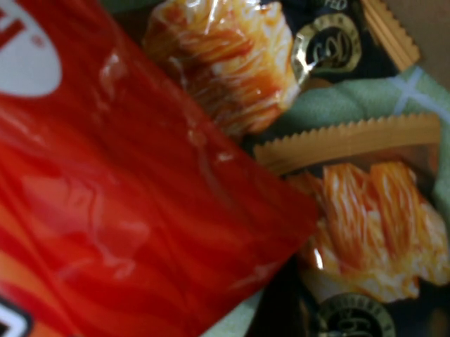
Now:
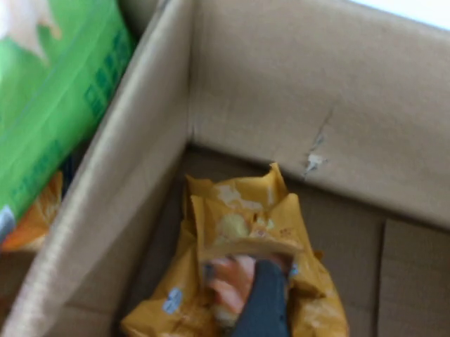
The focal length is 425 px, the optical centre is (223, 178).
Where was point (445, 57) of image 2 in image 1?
out of view
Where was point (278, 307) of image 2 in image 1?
on the gripper
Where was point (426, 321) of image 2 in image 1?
out of view
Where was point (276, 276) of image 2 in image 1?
on the gripper
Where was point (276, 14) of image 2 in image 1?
out of view
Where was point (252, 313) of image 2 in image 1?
on the gripper
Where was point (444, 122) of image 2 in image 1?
out of view
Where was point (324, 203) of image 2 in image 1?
out of view
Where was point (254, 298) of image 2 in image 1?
on the gripper
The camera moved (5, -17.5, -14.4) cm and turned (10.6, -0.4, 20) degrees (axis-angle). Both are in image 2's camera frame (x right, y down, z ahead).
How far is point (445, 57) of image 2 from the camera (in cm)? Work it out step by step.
In image 1: out of view, so can't triangulate
Estimated depth: about 22.3 cm
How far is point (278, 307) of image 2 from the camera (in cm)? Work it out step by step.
In image 1: it moves with the camera, so can't triangulate
Estimated depth: about 8.8 cm
